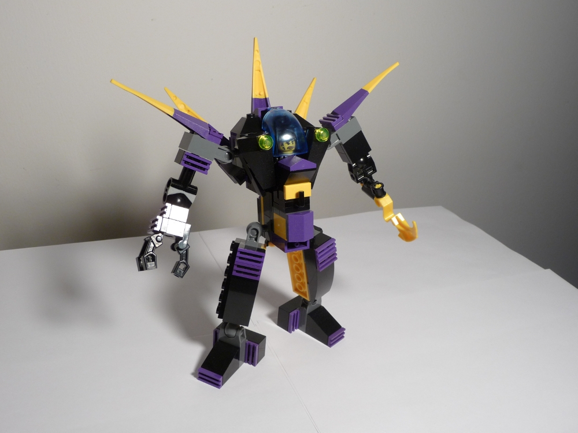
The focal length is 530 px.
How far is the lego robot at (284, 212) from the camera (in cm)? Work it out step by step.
Endpoints: (256, 38), (254, 366)
Real size ≈ 20.7 cm
Size in the image = sqrt((256 - 254)^2 + (366 - 38)^2) = 328 px
Depth = focal length * real size / size in the image = 530 * 20.7 / 328 = 33.4 cm
